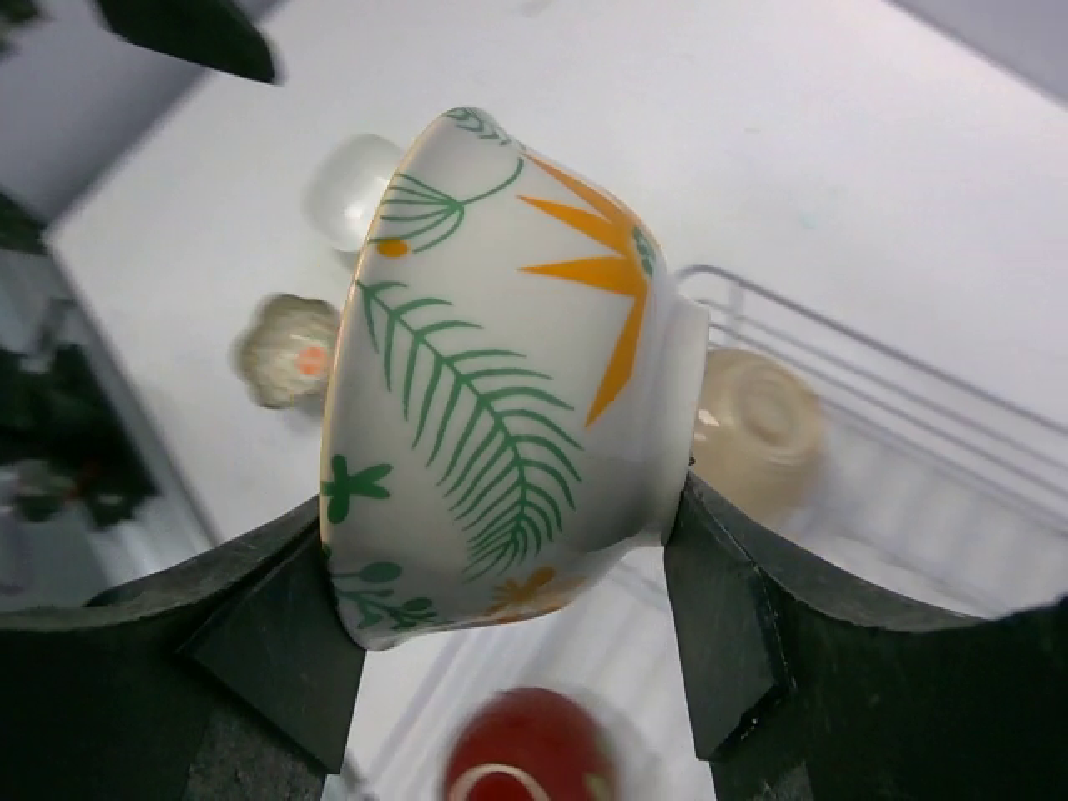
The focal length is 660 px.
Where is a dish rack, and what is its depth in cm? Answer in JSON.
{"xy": [940, 499], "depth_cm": 41.9}
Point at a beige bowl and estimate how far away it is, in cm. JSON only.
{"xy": [758, 433], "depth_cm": 34.4}
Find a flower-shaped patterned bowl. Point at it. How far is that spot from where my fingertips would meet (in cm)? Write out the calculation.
Where the fingertips would meet: at (523, 478), depth ≈ 14.9 cm
Flower-shaped patterned bowl: at (521, 359), depth ≈ 10.1 cm
Ahead = object depth - fingertip depth = 10.1 - 14.9 = -4.8 cm
Right of the fingertips ≈ 0.1 cm
Down from the fingertips ≈ -2.4 cm
Distance = √(ahead² + right² + down²) = √((-4.8)² + 0.1² + (-2.4)²) = 5.4 cm
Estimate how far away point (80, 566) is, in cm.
59.1
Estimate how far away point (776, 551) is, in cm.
9.3
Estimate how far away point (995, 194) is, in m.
0.454
